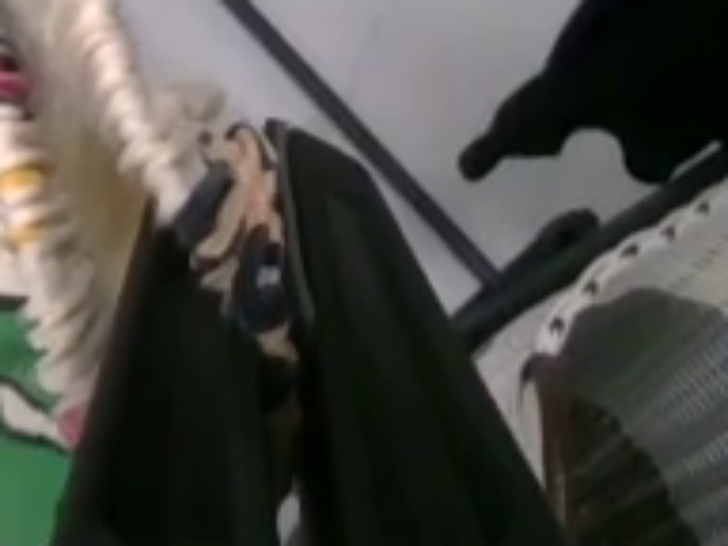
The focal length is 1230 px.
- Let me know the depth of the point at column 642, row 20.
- The point at column 642, row 20 sits 710 mm from the camera.
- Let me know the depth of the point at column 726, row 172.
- The point at column 726, row 172 sits 798 mm from the camera.
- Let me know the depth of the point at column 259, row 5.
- The point at column 259, row 5 sits 1179 mm from the camera.
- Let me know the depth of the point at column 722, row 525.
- The point at column 722, row 525 sits 943 mm from the camera.
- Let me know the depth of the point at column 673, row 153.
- The point at column 673, row 153 sits 812 mm from the camera.
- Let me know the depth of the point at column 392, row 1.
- The point at column 392, row 1 sits 1241 mm from the camera.
